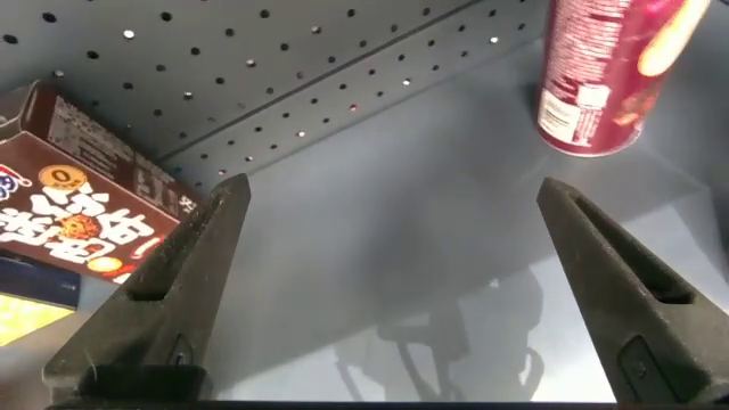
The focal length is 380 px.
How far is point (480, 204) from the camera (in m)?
0.251
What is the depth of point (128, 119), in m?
0.243
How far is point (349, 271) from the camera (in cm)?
25.3
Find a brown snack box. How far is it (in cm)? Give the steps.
Pixel: (95, 205)
Endpoints: (21, 254), (110, 133)
Apparent size = √((110 − 21)² + (254 − 133)²) = 150 px
Physical size ≈ 9.5 cm
Depth = focal length × physical size ÷ apparent size = 380 × 9.5 ÷ 150 = 24.1 cm
